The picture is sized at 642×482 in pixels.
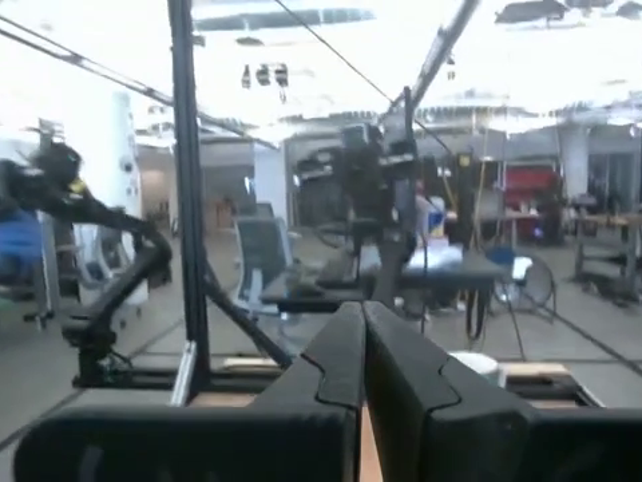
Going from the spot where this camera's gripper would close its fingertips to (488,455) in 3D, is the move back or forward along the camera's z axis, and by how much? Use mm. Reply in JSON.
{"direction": "back", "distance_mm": 66}

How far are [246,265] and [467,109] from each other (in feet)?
10.165

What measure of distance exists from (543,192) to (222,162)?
3464mm

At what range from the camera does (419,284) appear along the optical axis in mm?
1295

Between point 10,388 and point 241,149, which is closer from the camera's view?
point 10,388

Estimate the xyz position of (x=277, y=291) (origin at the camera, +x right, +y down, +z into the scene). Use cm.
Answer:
(-14.3, 16.5, 142.9)

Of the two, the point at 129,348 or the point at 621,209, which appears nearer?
the point at 129,348

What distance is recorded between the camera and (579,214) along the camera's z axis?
4.706m

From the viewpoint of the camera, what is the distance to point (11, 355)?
10.667 feet

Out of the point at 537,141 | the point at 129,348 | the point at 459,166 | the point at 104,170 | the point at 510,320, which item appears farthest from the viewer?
the point at 537,141

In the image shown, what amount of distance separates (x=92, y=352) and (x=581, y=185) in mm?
5047

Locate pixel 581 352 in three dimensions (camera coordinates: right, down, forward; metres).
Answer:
(1.847, 0.793, 3.067)

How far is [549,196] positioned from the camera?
15.448ft

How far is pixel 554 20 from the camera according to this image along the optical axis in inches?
151.55

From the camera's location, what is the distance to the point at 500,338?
3378 mm

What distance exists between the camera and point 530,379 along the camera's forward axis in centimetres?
86.2

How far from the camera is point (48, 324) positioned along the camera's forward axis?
395.6 centimetres

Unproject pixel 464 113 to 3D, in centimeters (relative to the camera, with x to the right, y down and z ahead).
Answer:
(151.9, -135.1, 460.6)

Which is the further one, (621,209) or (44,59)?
(621,209)

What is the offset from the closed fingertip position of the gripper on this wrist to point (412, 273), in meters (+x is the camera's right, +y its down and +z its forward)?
(0.262, 0.078, 1.191)

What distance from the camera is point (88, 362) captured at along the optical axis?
3.001 feet

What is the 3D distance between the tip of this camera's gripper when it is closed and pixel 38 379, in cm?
344.4

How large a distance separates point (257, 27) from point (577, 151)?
3.493 meters

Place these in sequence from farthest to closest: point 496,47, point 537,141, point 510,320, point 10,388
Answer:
point 537,141 > point 496,47 > point 510,320 > point 10,388

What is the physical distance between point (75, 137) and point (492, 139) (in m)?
4.135

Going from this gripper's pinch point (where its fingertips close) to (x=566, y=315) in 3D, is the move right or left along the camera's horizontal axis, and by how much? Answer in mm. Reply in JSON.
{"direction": "right", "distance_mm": 2186}

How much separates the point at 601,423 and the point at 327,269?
1.609m
